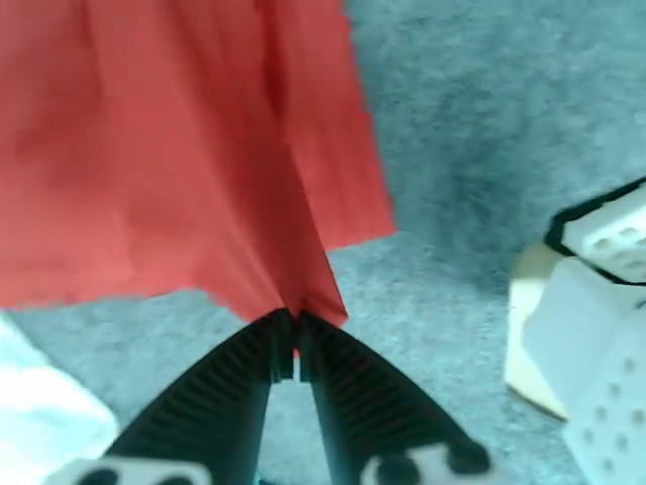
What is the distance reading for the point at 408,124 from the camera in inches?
6.78

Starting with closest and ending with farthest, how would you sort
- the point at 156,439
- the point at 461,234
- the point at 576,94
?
the point at 156,439 → the point at 576,94 → the point at 461,234

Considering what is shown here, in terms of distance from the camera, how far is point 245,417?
0.304ft

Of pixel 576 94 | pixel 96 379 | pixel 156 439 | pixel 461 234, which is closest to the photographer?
pixel 156 439

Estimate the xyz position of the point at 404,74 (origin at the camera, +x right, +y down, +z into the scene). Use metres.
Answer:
(0.030, -0.062, 0.165)

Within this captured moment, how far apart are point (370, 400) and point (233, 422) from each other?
2.8cm

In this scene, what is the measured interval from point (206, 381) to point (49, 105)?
0.128m

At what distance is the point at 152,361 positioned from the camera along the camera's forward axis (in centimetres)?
21.6

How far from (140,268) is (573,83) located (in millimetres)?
178

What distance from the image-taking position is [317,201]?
17.1cm

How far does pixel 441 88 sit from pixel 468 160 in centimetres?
2.9

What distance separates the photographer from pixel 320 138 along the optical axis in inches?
6.38

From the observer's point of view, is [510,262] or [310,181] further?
[510,262]

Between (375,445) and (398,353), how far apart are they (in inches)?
5.23

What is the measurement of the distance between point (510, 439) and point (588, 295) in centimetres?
12.2

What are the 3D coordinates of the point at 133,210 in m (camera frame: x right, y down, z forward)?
(-0.072, -0.013, 0.174)

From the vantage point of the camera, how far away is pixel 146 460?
78 mm

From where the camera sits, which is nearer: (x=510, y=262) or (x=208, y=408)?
(x=208, y=408)

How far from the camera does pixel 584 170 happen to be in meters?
0.178

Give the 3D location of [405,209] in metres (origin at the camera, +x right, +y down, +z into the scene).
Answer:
(0.034, -0.015, 0.186)

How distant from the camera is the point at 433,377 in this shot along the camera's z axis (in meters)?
0.217

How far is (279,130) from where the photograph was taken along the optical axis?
16.0 centimetres
